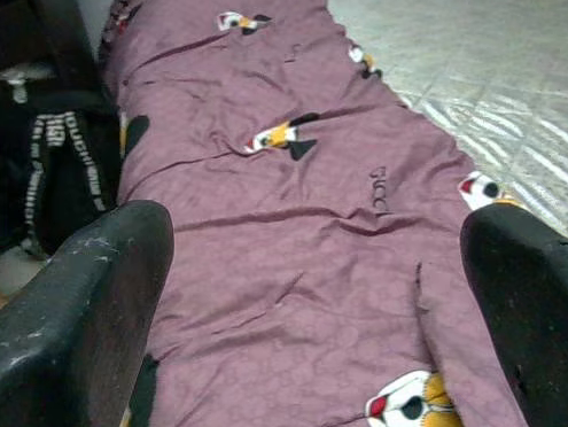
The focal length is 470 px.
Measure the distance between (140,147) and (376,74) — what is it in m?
0.467

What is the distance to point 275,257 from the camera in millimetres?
529

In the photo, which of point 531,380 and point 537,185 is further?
point 537,185

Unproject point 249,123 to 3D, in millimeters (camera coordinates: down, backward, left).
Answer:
(-148, -764, 57)

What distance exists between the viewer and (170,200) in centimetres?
63.7

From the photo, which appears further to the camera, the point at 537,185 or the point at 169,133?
the point at 169,133

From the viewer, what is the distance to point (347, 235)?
1.825 ft

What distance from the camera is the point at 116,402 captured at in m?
0.076

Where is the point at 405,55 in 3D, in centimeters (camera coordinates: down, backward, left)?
(-34.5, -100.5, -26.5)

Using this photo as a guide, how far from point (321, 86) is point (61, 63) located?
56.4 cm

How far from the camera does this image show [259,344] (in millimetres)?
459

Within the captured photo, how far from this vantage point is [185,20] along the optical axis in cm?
103.4

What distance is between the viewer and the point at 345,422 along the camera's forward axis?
1.303ft

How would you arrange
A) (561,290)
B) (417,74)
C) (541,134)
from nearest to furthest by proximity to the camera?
(561,290), (541,134), (417,74)

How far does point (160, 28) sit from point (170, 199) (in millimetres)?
553

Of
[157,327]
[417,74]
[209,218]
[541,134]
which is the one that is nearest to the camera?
[157,327]

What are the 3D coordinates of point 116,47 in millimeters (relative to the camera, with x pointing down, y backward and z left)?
(-394, -1097, 398)

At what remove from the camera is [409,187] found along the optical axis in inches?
24.14

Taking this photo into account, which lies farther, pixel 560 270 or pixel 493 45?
pixel 493 45

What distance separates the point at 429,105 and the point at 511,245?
813 mm

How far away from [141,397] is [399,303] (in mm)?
272

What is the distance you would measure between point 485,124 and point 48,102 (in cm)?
87.5

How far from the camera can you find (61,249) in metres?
0.073
